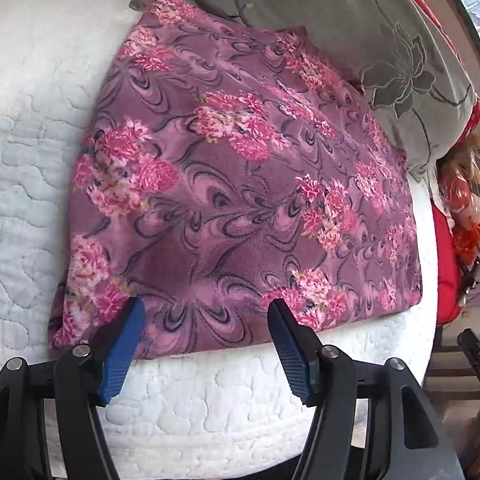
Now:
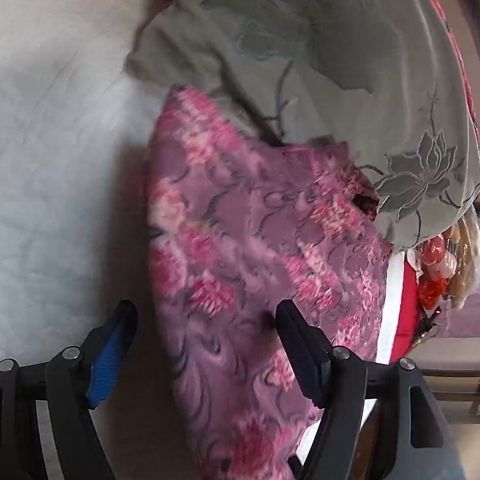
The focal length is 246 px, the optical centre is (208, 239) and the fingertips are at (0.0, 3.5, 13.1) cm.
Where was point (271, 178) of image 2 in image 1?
[235, 35]
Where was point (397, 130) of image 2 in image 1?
[349, 19]
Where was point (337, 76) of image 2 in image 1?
out of view
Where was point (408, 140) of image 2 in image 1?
[368, 31]
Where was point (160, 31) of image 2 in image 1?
out of view
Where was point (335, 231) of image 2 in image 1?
[317, 86]
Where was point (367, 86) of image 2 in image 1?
out of view
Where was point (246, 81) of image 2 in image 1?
out of view
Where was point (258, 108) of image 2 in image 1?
[224, 11]
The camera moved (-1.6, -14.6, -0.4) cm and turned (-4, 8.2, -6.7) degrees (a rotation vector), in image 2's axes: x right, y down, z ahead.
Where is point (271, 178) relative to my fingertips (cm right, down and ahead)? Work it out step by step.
Same point in image 1: (235, 35)
Lens distortion: too large to triangulate
Estimated depth ≈ 15.8 cm
Right of the camera ≈ 4.2 cm
Down from the camera ≈ -4.1 cm
From the fingertips = (right, down, depth) - fingertips = (4.2, -4.1, 15.8) - (0.0, 3.5, 13.1) = (4.2, -7.6, 2.7) cm
Between the fingers? no
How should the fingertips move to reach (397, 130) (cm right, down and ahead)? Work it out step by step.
Same point in image 1: (349, 19)
Lens distortion: too large to triangulate
Estimated depth ≈ 17.7 cm
Right of the camera ≈ 19.4 cm
Down from the camera ≈ -11.2 cm
From the fingertips = (right, down, depth) - fingertips = (19.4, -11.2, 17.7) - (0.0, 3.5, 13.1) = (19.4, -14.7, 4.6) cm
Between the fingers? no
